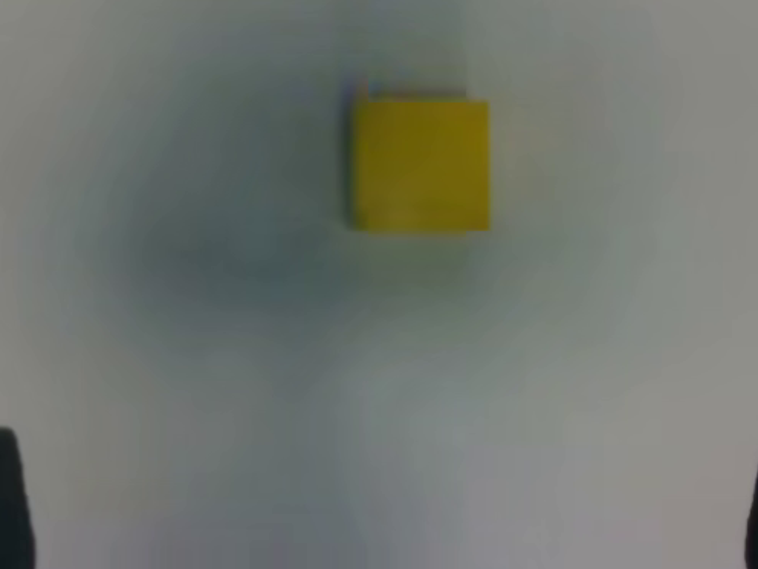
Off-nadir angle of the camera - 4 deg
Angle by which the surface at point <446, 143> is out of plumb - 88 deg
